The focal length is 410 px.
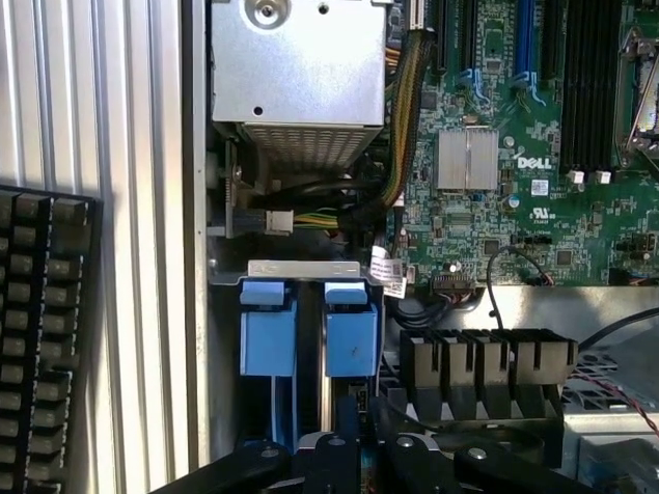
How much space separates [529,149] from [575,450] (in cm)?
20.0

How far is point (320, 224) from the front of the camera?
22.3 centimetres

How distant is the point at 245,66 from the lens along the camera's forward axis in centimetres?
14.4

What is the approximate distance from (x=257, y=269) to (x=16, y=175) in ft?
0.833

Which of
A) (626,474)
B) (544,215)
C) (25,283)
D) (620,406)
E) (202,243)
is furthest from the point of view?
(544,215)

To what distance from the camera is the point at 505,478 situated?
8.7 centimetres

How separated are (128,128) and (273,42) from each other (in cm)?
20.6

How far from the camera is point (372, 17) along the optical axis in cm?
14.6

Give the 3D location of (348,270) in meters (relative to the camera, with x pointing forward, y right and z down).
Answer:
(0.161, 0.007, 0.009)

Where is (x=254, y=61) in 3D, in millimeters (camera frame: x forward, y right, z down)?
(145, -26, -66)

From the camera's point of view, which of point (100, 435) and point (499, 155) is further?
point (100, 435)

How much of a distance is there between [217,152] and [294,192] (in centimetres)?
6.2

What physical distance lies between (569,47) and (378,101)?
0.744 ft

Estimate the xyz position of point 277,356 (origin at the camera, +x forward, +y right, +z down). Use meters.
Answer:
(0.161, -0.021, 0.043)

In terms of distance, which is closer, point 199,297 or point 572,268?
point 199,297

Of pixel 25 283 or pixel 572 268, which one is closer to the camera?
pixel 25 283

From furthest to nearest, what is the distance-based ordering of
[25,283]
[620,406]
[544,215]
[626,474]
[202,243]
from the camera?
[544,215] → [25,283] → [620,406] → [626,474] → [202,243]

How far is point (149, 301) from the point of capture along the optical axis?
0.315 m

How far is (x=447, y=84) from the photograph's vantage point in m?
0.291

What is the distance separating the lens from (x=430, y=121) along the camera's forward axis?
0.292 metres

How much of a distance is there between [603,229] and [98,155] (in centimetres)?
38.4

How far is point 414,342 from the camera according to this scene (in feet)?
0.755

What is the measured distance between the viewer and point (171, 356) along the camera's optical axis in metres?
0.321
